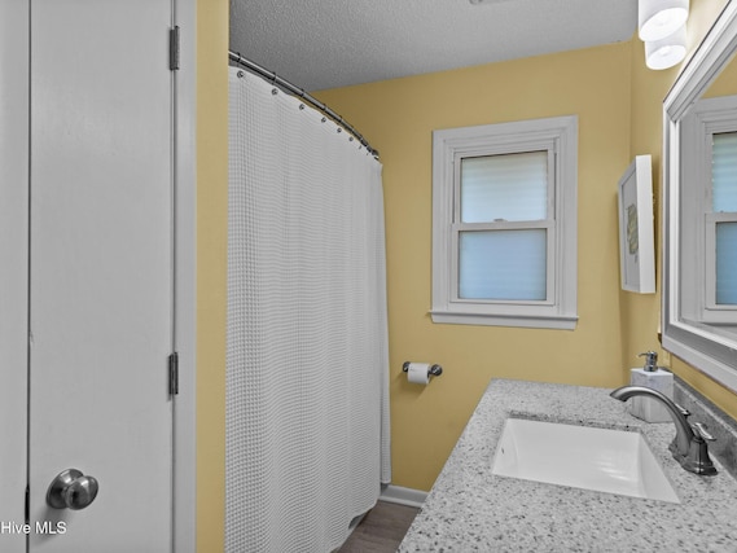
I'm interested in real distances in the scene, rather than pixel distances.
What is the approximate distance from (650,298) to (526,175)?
98 cm

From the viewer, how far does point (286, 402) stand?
1575 mm

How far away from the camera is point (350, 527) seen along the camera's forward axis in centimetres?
221

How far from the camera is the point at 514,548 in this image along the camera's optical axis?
75cm

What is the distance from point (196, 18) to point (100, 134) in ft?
1.50

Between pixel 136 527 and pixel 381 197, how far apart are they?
2021 millimetres

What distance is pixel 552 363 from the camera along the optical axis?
7.49ft

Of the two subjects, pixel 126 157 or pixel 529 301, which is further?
pixel 529 301

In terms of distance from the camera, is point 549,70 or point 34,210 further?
point 549,70

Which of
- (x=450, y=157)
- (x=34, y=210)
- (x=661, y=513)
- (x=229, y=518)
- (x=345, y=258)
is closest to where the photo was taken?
(x=34, y=210)

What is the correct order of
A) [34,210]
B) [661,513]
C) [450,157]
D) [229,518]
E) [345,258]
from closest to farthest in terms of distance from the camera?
[34,210] → [661,513] → [229,518] → [345,258] → [450,157]

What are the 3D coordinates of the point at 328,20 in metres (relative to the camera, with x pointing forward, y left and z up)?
(1.99, 0.19, 1.20)

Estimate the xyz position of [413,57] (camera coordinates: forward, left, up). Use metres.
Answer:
(2.34, -0.25, 1.20)

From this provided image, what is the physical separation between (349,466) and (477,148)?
6.05ft

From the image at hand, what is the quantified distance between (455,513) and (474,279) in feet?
5.81

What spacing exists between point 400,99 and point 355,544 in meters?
2.48

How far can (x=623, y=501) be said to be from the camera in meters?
0.90

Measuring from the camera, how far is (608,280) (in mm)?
2199

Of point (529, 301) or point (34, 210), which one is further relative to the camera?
point (529, 301)

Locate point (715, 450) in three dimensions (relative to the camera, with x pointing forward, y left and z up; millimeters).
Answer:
(1066, -860, -430)

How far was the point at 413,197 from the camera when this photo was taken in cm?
257

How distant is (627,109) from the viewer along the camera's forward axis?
217cm

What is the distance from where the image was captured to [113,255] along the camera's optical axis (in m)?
0.86
